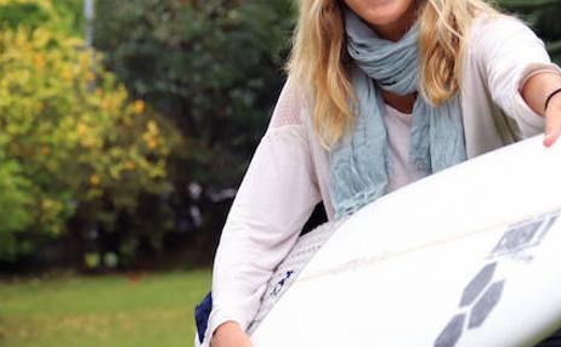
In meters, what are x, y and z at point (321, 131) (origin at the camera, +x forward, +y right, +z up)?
(3.64, 0.09, 0.09)

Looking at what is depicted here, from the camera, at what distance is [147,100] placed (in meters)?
27.1

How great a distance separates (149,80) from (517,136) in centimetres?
2362

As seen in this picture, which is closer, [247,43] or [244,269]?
[244,269]

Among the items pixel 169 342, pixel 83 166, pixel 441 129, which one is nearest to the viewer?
pixel 441 129

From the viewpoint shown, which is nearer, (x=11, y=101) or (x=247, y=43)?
(x=11, y=101)

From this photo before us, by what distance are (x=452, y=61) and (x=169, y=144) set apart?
2260cm

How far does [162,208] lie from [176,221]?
1.18 m

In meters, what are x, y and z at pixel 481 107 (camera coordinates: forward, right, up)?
(3.53, 0.42, 0.14)

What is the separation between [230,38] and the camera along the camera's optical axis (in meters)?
27.0

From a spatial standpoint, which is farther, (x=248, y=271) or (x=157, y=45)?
(x=157, y=45)

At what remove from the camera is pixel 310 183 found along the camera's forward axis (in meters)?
3.79

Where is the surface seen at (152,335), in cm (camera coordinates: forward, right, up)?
(1796, -133, -169)

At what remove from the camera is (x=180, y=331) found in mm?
18205

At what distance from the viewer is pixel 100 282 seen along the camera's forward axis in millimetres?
25190

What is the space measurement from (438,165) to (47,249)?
23.7 metres

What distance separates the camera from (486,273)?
10.4ft

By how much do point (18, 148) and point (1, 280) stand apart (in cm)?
559

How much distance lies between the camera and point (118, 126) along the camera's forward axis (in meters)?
25.4

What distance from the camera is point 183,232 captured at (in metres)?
27.8

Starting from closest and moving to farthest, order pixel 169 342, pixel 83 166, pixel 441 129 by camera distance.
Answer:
1. pixel 441 129
2. pixel 169 342
3. pixel 83 166

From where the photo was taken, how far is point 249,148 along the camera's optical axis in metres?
28.1

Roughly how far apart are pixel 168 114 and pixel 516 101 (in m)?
24.5
